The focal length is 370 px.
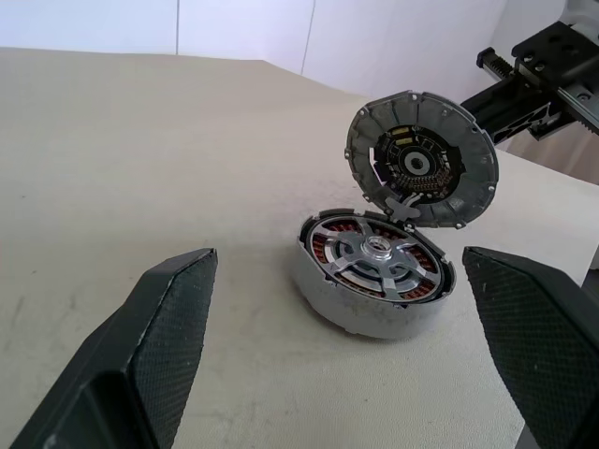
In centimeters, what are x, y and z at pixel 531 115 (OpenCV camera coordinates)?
(12.6, -6.0, 20.1)

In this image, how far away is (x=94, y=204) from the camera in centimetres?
24.1

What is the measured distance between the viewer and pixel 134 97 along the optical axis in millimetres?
435

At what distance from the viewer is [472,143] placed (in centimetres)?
17.7

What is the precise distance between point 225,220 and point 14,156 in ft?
0.540

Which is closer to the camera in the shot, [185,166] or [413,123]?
[413,123]

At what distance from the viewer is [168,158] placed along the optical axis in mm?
318

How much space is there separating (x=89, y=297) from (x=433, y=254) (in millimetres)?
184

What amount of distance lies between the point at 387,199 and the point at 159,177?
175 millimetres

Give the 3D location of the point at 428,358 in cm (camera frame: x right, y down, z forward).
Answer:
(6.4, 6.7, 18.4)

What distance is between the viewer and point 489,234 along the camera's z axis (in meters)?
0.308

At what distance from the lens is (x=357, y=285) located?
187 mm

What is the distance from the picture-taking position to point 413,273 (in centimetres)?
20.3

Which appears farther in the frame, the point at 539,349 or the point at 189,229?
the point at 189,229

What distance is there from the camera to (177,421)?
0.075 m

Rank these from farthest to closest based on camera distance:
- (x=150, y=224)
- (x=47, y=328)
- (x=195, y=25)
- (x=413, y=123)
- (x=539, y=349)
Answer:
1. (x=195, y=25)
2. (x=150, y=224)
3. (x=413, y=123)
4. (x=47, y=328)
5. (x=539, y=349)

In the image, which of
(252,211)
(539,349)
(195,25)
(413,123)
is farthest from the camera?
(195,25)

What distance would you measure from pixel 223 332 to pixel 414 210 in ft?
0.425

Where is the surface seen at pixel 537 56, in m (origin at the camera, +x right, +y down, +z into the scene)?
(0.124, -0.088, 0.192)

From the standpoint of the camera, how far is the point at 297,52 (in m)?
0.813

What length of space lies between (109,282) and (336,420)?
12.8 cm

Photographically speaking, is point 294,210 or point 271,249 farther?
point 294,210

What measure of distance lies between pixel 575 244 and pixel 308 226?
0.860 feet
